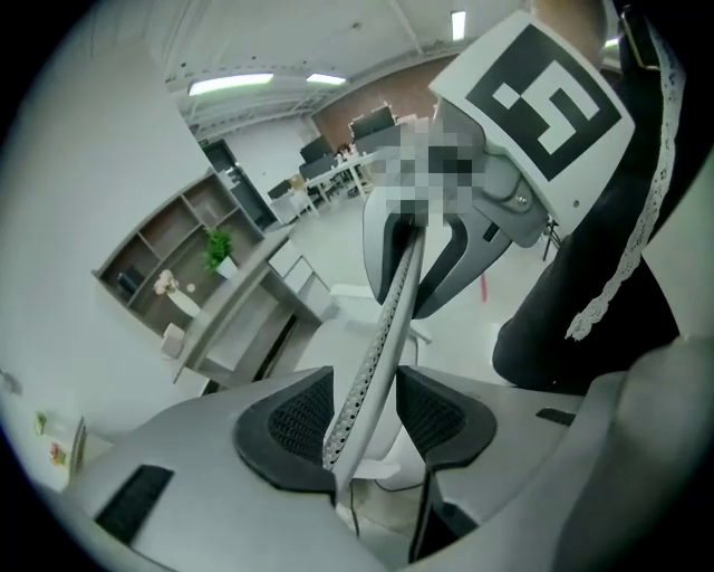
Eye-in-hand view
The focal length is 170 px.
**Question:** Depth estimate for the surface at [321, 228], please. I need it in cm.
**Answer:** Depth: 282.9 centimeters.

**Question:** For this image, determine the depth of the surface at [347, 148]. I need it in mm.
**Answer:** 2287 millimeters or so.

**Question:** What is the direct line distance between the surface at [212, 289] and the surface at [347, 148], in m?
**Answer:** I'd say 2.765 meters.

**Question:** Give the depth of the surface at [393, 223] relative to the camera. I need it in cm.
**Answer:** Roughly 10.8 centimeters from the viewpoint.

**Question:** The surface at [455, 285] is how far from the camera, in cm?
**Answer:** Estimated at 10.5 centimeters.

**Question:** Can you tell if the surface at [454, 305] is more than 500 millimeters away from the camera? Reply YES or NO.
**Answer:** YES.

